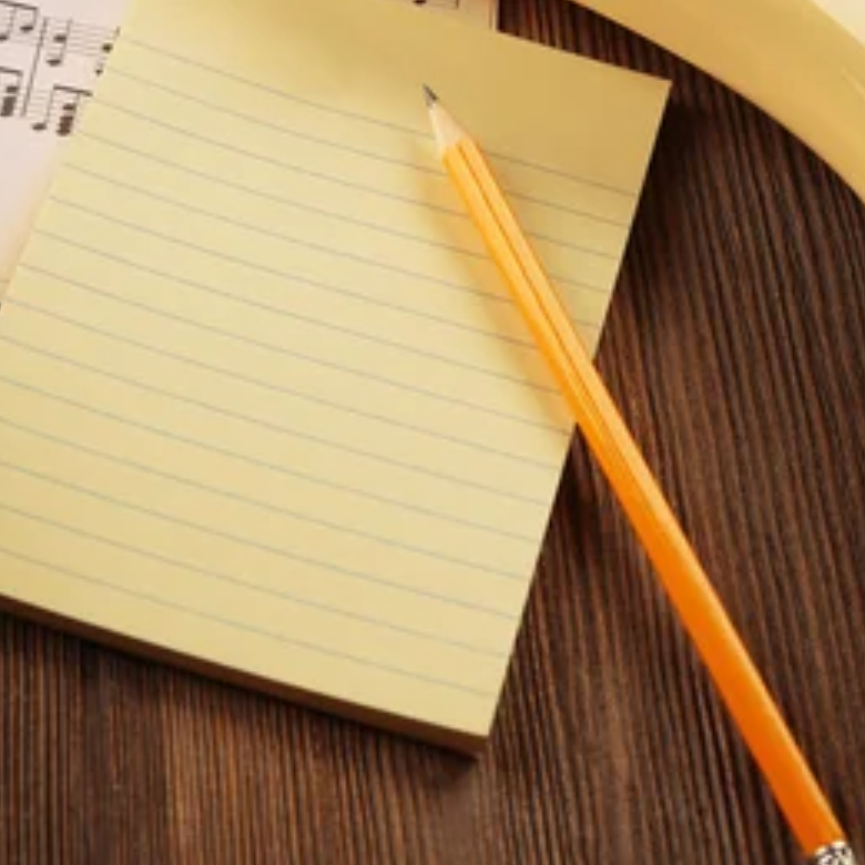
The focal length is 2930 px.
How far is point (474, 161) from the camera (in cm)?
60.8
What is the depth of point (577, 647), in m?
0.571
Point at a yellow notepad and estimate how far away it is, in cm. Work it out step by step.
Pixel: (287, 350)
Edges: (168, 657), (420, 11)
Size in the image = √((420 - 168)² + (657 - 11)²) = 693 px
Real size ≈ 13.9 cm
Depth = focal length · real size / size in the image = 2930 · 13.9 / 693 = 58.8 cm
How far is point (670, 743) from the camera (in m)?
0.561
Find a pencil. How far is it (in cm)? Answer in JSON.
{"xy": [670, 547], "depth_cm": 56.3}
